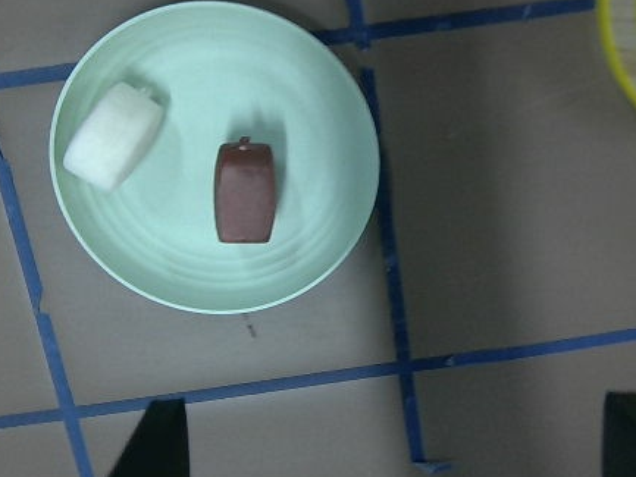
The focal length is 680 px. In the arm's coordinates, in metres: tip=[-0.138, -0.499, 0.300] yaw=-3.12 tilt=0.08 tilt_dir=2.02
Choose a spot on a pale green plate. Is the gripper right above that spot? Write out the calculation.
Pale green plate: at (234, 72)
Where the gripper would land: (344, 180)
Gap right in the picture ≈ -0.066 m
Gap up in the picture ≈ 0.070 m
Picture right, in the arm's axes = (cos(yaw), sin(yaw)) = (cos(-3.12), sin(-3.12)) = (-1.000, -0.022)
Picture up, in the arm's axes = (-sin(yaw), cos(yaw)) = (0.022, -1.000)
Move = gap right · picture right + gap up · picture up = -0.066 · (-1.000, -0.022) + 0.070 · (0.022, -1.000) = (0.068, -0.069) m
New position = tip + move = (-0.138, -0.499) + (0.068, -0.069) = (-0.070, -0.568) m
Distance to move = √(0.068² + (-0.069)²) = 0.097 m
Lined up (within 0.02 m)? 0.097 ≥ 0.02, so no
